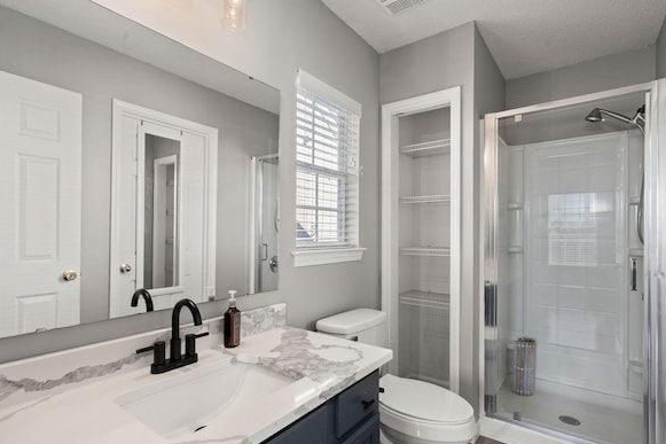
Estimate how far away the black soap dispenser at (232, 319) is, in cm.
138.5
